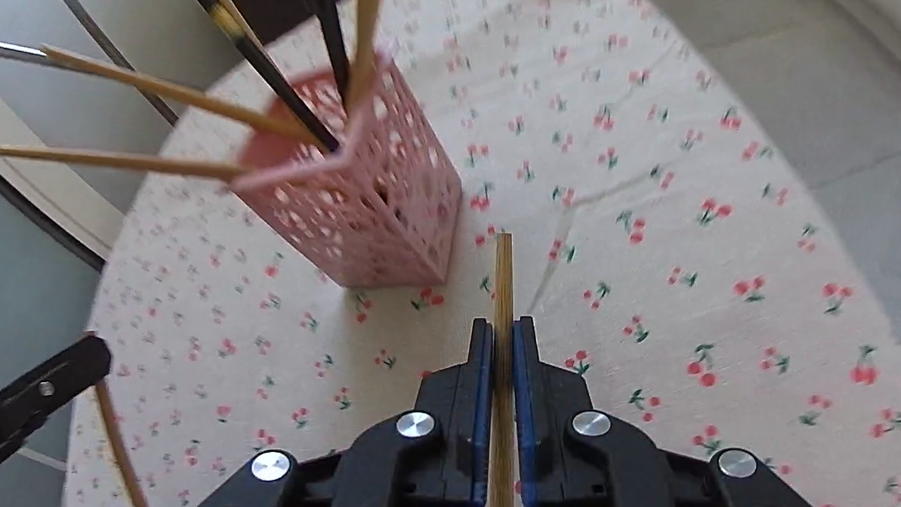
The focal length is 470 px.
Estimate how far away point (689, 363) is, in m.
0.18
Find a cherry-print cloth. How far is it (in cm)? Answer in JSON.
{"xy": [681, 268], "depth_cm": 20.7}
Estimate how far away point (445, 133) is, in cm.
30.9
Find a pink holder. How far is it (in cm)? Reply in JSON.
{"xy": [370, 214], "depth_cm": 19.2}
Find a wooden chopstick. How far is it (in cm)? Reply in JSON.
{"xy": [504, 435], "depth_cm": 11.9}
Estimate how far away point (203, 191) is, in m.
0.38
